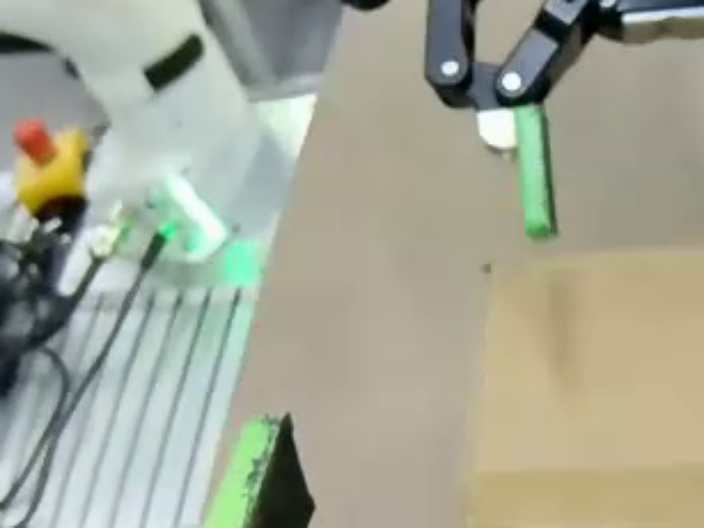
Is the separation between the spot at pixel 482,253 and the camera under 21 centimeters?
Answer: No.
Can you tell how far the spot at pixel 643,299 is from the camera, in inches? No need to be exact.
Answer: 12 inches.
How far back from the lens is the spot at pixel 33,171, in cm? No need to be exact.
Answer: 81 centimeters.
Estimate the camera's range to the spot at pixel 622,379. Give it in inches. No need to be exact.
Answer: 11 inches.
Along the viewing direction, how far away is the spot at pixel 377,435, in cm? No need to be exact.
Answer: 43 centimeters.
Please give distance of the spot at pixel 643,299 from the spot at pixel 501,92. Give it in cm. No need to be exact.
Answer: 12 centimeters.
